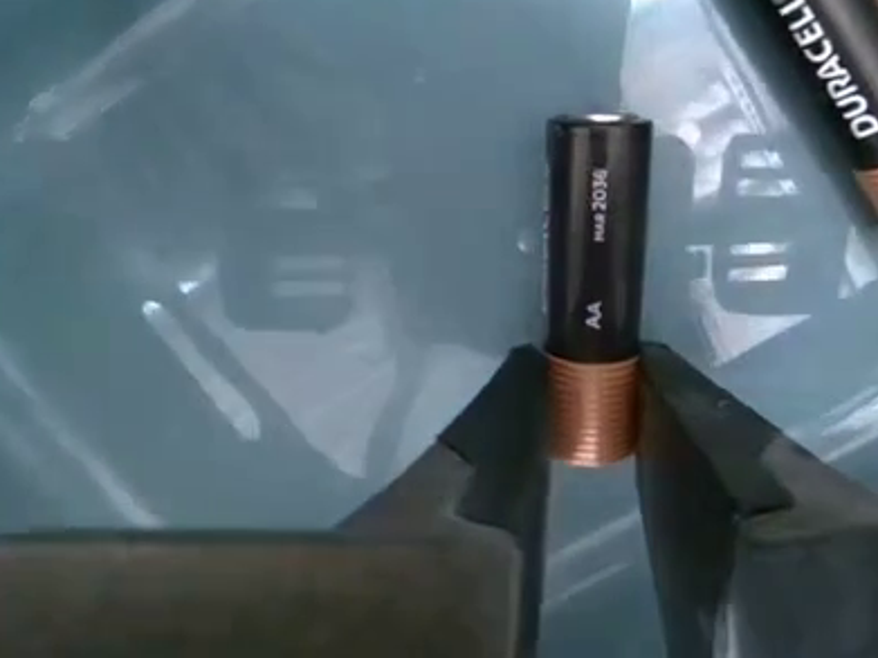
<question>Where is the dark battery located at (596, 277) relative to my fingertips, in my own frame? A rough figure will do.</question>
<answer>0 centimetres right, then 2 centimetres up, then 1 centimetre back</answer>
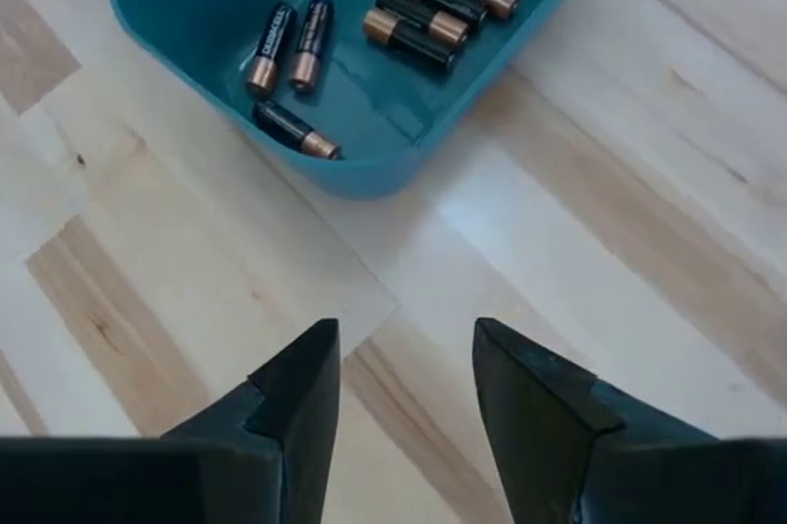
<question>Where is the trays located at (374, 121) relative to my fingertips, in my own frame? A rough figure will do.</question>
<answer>0 centimetres left, then 4 centimetres up, then 16 centimetres forward</answer>
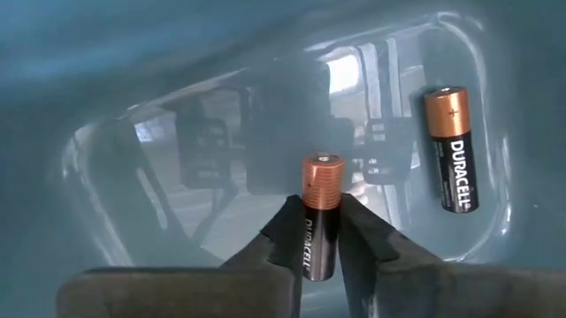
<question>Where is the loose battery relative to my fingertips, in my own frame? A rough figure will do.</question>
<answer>5 centimetres right, then 2 centimetres up, then 1 centimetre forward</answer>
